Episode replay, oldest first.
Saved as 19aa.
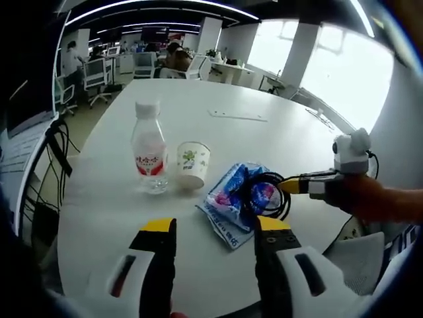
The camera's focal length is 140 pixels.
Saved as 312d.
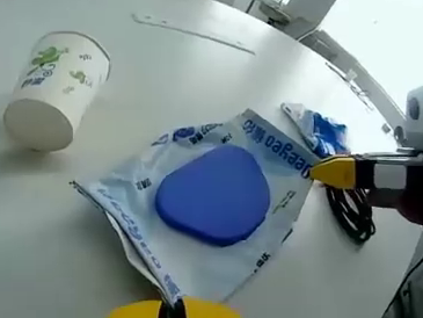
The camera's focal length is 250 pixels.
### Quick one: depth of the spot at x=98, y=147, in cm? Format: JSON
{"estimate_cm": 17.3}

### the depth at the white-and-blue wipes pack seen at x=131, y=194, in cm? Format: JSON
{"estimate_cm": 14.6}

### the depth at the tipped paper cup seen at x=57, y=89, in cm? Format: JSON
{"estimate_cm": 12.3}

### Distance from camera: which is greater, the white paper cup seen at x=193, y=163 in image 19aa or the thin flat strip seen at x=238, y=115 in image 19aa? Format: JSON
{"estimate": "thin flat strip"}

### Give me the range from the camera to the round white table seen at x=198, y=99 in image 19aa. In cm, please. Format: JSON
{"estimate_cm": 62.7}

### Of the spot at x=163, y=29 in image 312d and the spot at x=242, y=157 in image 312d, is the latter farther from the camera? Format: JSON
{"estimate": false}

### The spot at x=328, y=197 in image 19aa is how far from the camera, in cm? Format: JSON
{"estimate_cm": 16.9}

